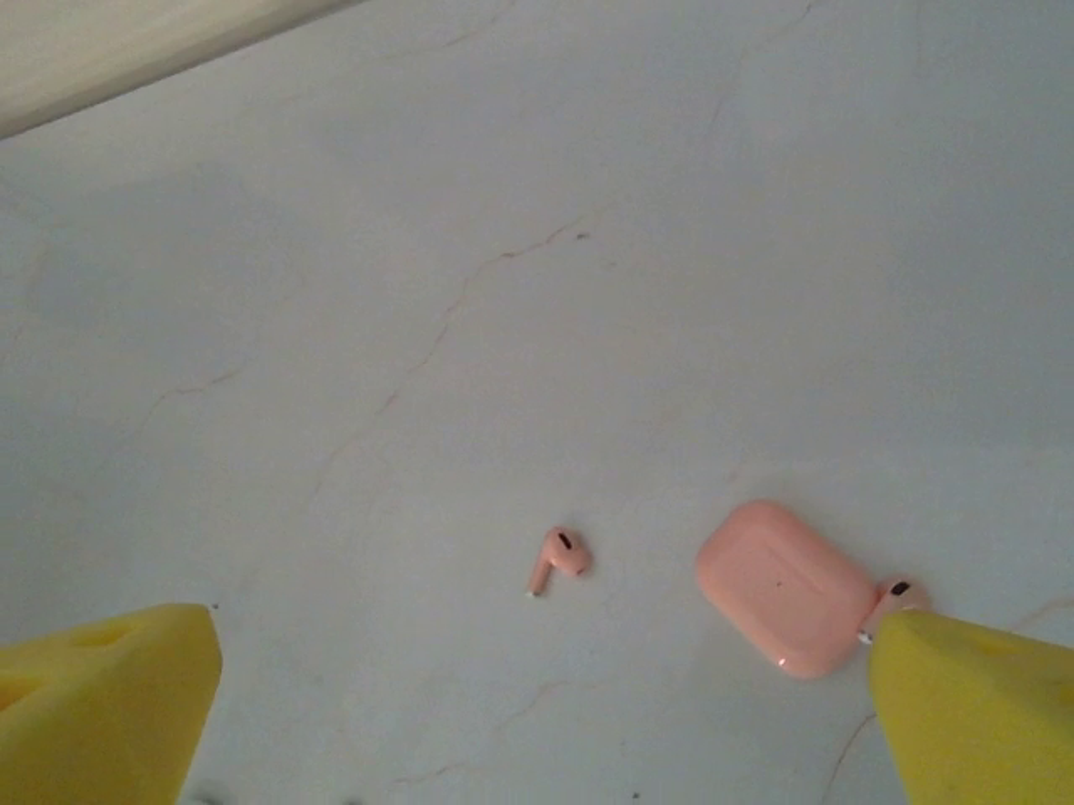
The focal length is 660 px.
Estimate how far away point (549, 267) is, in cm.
33.5
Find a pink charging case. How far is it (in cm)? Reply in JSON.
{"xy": [786, 587], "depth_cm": 23.2}
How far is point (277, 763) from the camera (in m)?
0.32
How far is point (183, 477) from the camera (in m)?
0.40
